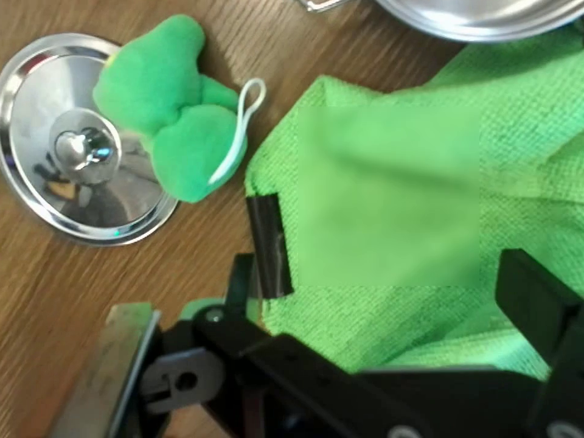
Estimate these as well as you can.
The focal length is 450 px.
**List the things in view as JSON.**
["metal lid", "green plush toy", "green cloth", "metal pot or pan", "black gripper", "wooden surface"]

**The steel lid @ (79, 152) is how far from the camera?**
About 21.9 cm.

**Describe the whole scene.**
A green plush toy with a white loop leans on a shiny metal lid on a brown wooden surface. A green cloth with a dark strip at its edge lies to the right, with part of a metal pot or pan above it. Black gripper parts reach in from the bottom and right.

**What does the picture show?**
A gripper's view of a wooden surface holding a green cloth, a green plush toy, a metal lid and part of a metal pot or pan.

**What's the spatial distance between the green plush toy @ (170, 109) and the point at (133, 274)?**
About 10.3 cm.

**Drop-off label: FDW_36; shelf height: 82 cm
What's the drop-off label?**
FDW_36

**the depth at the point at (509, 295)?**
About 15.1 cm.

